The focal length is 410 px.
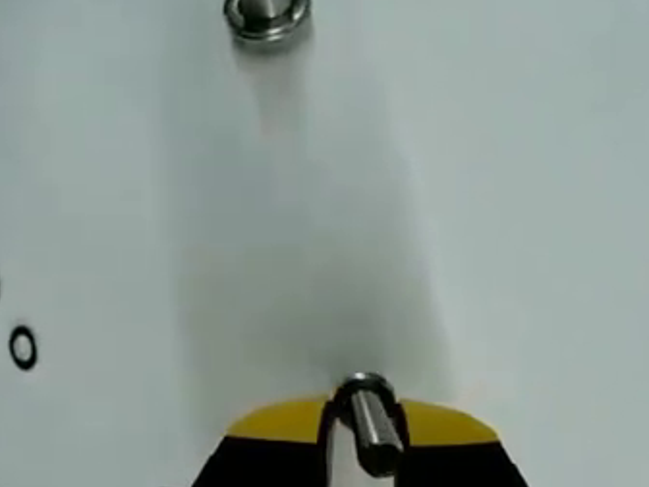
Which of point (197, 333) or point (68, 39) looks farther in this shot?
point (68, 39)

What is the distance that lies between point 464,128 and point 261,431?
0.127 meters

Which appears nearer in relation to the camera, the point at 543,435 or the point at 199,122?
the point at 543,435

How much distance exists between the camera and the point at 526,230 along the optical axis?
0.140 m

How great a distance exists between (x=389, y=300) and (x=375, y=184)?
41 millimetres

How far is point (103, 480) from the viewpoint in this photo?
0.127 m

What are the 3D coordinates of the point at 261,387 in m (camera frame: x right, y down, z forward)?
(-0.022, 0.049, 0.133)

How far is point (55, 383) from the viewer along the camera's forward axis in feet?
0.442

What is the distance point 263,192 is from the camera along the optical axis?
0.146m

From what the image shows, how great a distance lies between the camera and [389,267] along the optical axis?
13.9 cm

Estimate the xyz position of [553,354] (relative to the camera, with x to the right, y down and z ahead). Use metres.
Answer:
(0.084, 0.042, 0.131)

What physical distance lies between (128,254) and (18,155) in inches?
3.41

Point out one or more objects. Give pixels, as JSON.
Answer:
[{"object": "small bolt", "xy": [369, 420]}]

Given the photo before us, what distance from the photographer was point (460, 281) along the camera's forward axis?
13.7cm

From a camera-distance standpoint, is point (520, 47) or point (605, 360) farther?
point (520, 47)

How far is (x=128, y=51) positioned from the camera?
0.526ft

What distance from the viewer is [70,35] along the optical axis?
0.541ft
